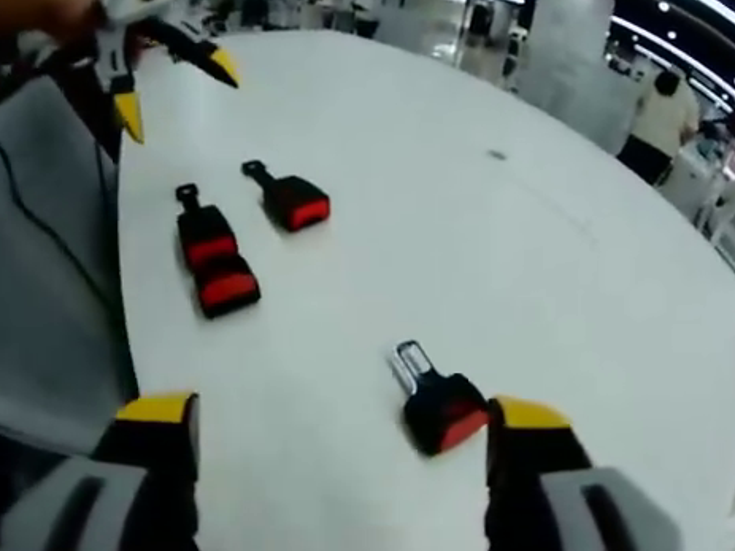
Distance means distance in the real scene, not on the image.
Could you work out the distance between pixel <348, 211> and pixel <283, 0>?
495.9 cm.
What's the spatial distance between pixel <323, 111> and pixel <250, 231>?
37.6 cm.
Depth of pixel <250, 231> minus depth of pixel <375, 504>?
14.8 cm.
